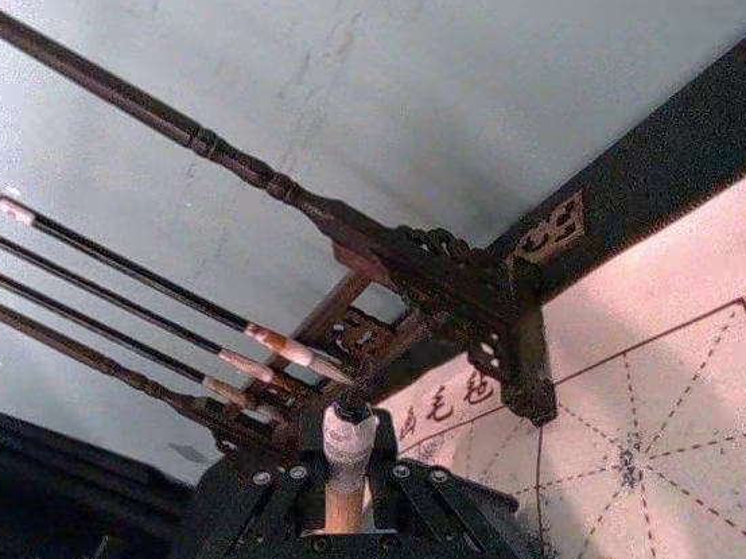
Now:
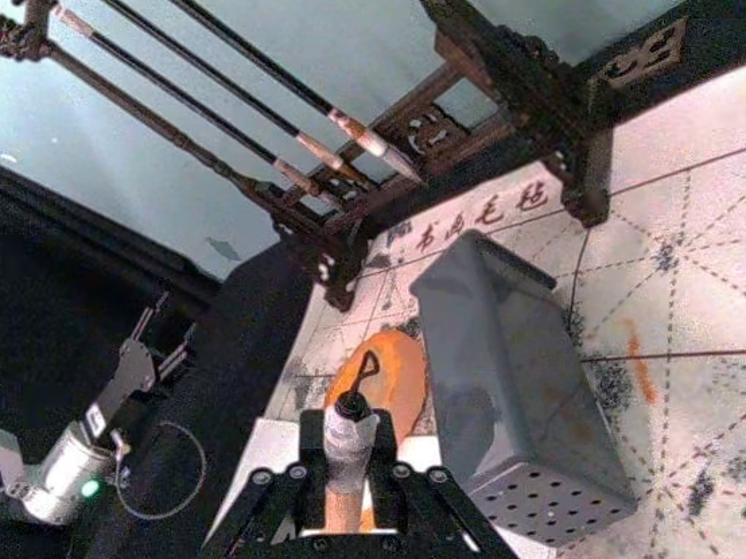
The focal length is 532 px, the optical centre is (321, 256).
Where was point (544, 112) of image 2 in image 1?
[461, 306]
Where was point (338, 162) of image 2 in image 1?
[268, 374]
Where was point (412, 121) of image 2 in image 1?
[335, 326]
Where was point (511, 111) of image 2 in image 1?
[423, 313]
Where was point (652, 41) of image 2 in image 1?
[556, 214]
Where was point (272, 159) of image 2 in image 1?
[200, 378]
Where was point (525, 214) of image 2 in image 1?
[474, 409]
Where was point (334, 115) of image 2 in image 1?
[251, 330]
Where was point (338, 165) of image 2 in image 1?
[268, 376]
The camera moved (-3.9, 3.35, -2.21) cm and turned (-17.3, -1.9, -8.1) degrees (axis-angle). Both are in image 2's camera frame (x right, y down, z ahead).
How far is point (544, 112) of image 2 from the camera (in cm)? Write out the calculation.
In image 1: (461, 306)
Lens distortion: small
Corrected for the turn = (461, 306) rotated by (17.3, 1.9, 8.1) degrees = (485, 165)
Disparity in x = 485 - 544 = -59 px
Pixels from centre = 485 - 321 = 164 px
Depth = (focal length * move right - pixels from centre * move ahead) / disparity = (532 * (-3.9) - 164 * (-2.21)) / (-59) = (-2074.8 - (-362.44)) / (-59) = -1712.36 / (-59) = 29.0 cm
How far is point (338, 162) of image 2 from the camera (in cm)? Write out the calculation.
In image 1: (268, 374)
Lens distortion: small
Corrected for the turn = (268, 374) rotated by (17.3, 1.9, 8.1) degrees = (282, 205)
Disparity in x = 282 - 338 = -56 px
Pixels from centre = 282 - 321 = -39 px
Depth = (focal length * move right - pixels from centre * move ahead) / disparity = (532 * (-3.9) - (-39) * (-2.21)) / (-56) = (-2074.8 - 86.19) / (-56) = -2160.99 / (-56) = 38.6 cm
